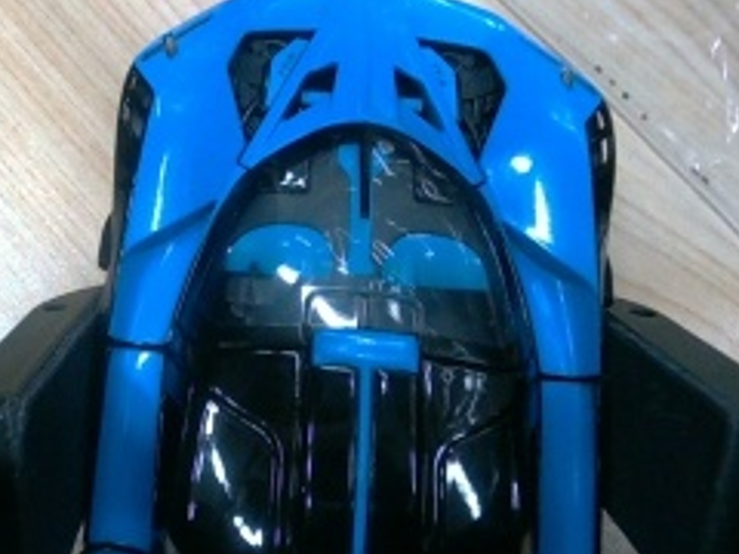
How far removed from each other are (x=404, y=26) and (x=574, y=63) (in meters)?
0.053

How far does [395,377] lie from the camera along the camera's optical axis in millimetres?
74

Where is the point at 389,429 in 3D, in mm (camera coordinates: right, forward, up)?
(2, 73, -16)

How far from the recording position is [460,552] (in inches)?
2.88

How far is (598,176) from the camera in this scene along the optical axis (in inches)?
3.31

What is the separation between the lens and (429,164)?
0.264ft

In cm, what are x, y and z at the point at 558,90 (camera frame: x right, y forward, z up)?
(2.2, 8.5, 2.2)

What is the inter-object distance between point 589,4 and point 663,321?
0.231ft

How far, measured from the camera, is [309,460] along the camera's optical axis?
71 millimetres

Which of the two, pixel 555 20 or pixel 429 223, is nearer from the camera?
pixel 429 223

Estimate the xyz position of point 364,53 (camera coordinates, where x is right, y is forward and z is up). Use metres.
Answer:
(-0.001, 0.083, 0.027)

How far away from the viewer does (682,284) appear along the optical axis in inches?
4.69

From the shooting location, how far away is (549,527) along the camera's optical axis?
0.249 ft

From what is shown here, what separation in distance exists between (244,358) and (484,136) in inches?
1.51

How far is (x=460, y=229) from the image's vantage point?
3.15 inches

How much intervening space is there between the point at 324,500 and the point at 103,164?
7.2cm

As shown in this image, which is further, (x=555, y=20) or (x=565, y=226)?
(x=555, y=20)

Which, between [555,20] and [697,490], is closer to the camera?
[697,490]

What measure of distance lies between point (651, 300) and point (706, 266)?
0.012m

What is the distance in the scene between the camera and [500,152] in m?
0.082

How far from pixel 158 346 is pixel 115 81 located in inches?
2.49
